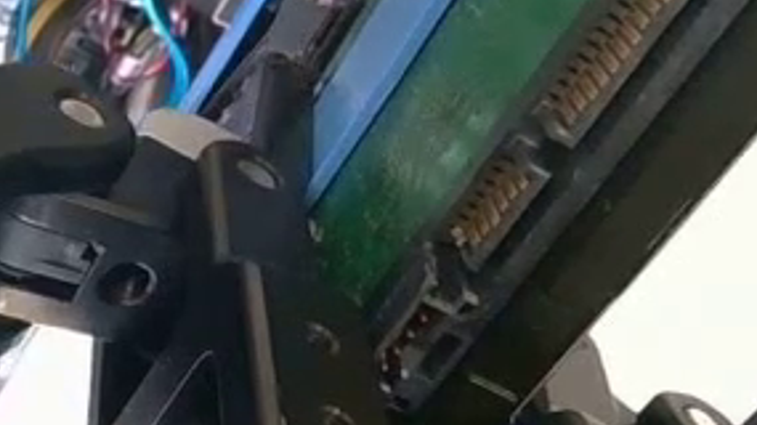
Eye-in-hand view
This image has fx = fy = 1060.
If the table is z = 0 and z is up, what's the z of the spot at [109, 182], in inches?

11.4 inches

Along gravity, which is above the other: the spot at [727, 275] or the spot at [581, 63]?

The spot at [581, 63]

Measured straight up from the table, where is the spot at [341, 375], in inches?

12.6 inches

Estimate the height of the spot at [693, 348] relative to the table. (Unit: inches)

0.0 inches

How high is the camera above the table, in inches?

15.2 inches

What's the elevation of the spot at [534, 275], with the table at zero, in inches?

11.9 inches

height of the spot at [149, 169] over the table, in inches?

11.2 inches

